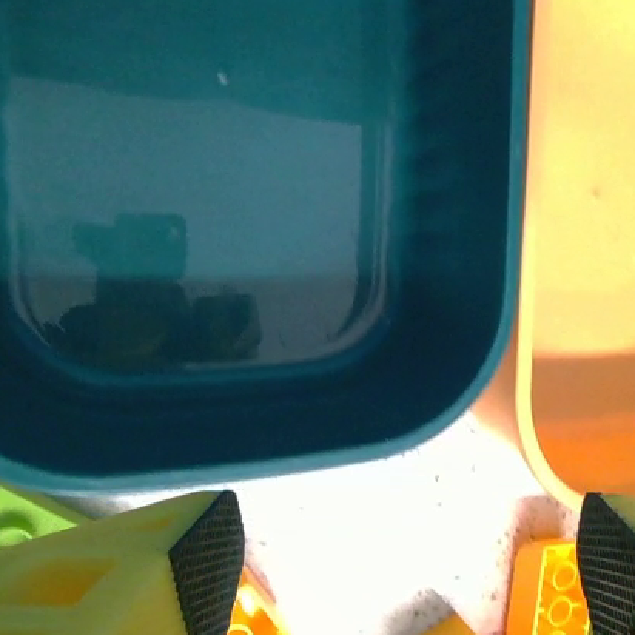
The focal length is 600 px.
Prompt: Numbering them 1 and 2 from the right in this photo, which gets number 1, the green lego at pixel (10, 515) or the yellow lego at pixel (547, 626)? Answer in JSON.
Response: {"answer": "the yellow lego"}

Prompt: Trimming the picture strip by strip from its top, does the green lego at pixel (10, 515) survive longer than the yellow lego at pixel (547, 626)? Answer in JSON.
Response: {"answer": "no"}

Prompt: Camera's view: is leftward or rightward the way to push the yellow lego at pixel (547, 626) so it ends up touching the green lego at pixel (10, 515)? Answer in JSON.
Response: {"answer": "leftward"}

